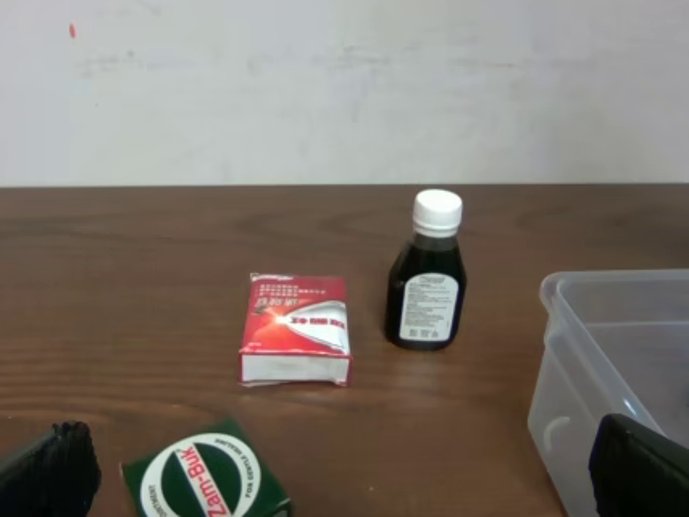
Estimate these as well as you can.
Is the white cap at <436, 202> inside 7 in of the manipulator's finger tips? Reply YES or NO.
NO
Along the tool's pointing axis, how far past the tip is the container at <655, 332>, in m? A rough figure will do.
About 0.17 m along the axis.
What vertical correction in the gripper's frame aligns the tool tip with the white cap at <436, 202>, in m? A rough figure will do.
The up/down offset of the white cap at <436, 202> from the tool axis, in gripper coordinates, is 0.04 m down.
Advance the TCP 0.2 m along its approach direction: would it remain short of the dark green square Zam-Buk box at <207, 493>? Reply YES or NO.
NO
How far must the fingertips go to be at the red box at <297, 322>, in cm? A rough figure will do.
Close to 25 cm.
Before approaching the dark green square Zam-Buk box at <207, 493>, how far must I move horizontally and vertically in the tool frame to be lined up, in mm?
To center the dark green square Zam-Buk box at <207, 493> on the tool axis, the gripper moves 57 mm left and 131 mm down.
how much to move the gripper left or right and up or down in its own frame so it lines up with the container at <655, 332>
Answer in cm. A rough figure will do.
The sideways and vertical offset from the gripper's axis to the container at <655, 332> is 18 cm right and 9 cm down.
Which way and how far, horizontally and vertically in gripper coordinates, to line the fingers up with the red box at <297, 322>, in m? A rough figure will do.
To line the gripper up with the red box at <297, 322> in its own frame, it should move 0.02 m left and 0.12 m down.
